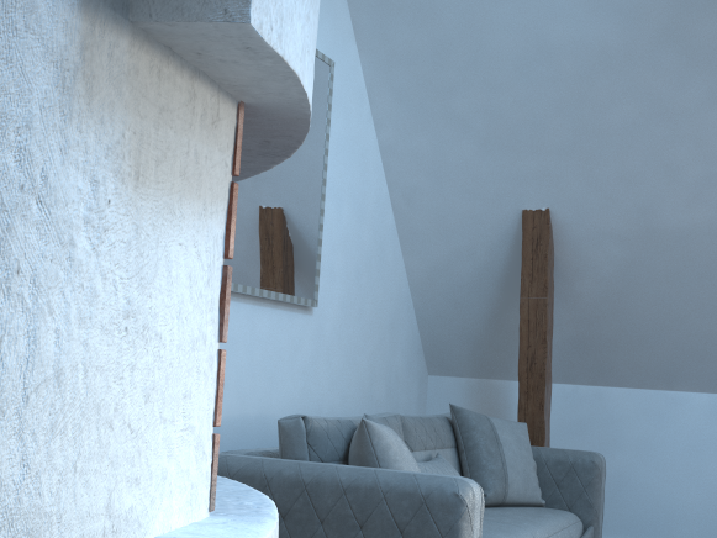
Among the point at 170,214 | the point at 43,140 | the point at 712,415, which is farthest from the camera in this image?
the point at 712,415

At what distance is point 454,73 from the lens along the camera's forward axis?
555cm

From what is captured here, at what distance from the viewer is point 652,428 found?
621 centimetres

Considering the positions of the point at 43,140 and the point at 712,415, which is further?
the point at 712,415

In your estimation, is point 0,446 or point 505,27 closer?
point 0,446

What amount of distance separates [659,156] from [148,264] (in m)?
4.24

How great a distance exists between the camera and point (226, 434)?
14.9ft

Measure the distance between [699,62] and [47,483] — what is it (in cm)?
438

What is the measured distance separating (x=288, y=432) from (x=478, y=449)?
151cm

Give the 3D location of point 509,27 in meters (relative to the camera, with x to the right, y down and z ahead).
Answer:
(0.73, -1.16, 5.31)

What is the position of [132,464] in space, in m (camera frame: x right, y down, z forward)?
(-0.32, 0.28, 1.55)

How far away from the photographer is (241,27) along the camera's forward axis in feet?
5.00

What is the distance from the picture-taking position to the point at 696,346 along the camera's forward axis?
5.96 m

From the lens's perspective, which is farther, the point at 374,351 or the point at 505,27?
the point at 374,351

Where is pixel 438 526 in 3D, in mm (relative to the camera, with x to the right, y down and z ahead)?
(247, 795, 3336)

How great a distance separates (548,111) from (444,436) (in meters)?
1.71

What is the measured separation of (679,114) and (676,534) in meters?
2.43

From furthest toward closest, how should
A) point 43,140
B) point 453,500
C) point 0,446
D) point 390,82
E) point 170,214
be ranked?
point 390,82 > point 453,500 > point 170,214 > point 43,140 > point 0,446

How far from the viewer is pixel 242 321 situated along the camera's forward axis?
465 centimetres

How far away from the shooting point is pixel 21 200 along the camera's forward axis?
1324mm

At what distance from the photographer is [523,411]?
590cm

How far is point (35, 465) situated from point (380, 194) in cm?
476

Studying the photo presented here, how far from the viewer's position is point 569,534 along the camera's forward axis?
493 centimetres
